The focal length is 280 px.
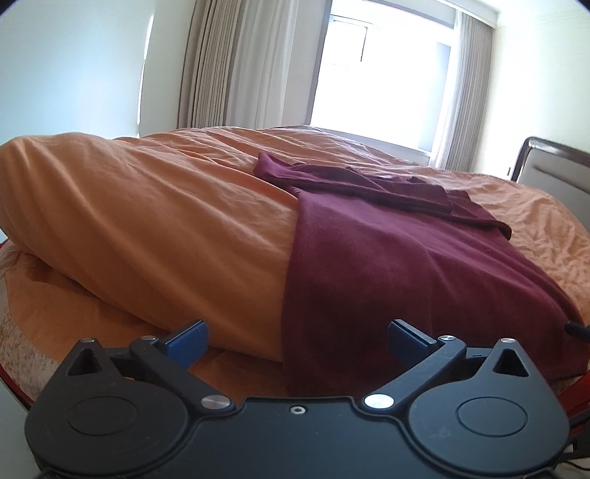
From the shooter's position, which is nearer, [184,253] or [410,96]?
[184,253]

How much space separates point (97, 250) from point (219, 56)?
2.883 metres

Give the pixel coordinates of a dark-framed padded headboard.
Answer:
(556, 173)

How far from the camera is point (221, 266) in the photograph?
0.734ft

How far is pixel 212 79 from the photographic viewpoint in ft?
7.964

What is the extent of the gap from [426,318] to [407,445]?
165 millimetres

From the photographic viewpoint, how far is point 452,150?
2.560m

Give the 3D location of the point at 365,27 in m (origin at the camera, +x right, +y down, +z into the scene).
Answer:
(0.875, -2.706, 2.717)

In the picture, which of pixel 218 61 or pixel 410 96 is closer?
pixel 218 61

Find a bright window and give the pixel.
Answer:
(377, 72)

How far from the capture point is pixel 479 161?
243.5 cm

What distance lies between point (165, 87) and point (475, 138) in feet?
10.503

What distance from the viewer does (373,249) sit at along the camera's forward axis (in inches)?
9.87

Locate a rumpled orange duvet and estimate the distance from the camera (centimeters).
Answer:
[146, 207], 23.3 centimeters

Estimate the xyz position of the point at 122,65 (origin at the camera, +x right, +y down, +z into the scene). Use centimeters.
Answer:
(-123.8, -128.4, 144.3)

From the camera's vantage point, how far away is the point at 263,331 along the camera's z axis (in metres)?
0.216

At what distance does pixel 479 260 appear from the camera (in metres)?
0.287

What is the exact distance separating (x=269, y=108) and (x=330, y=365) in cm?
278.8

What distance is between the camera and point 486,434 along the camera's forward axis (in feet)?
0.115

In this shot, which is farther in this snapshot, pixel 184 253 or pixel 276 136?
pixel 276 136

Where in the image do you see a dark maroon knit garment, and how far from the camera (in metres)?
(407,266), 0.232 metres
